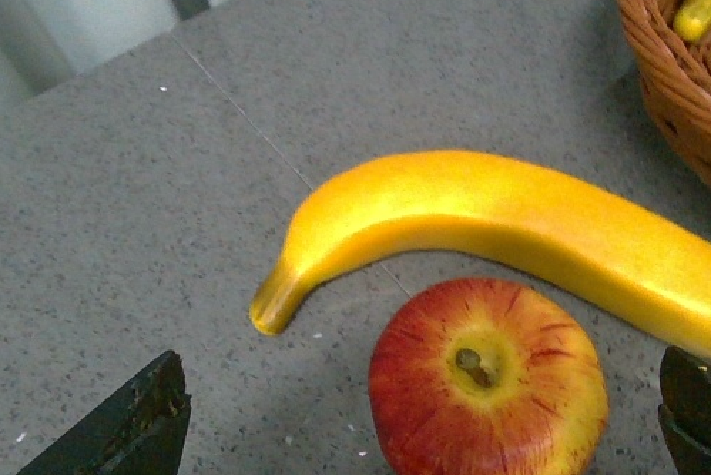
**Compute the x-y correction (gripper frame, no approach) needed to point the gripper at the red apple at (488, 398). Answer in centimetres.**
3 cm right, 4 cm down

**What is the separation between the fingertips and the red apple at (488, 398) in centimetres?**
Approximately 6 cm

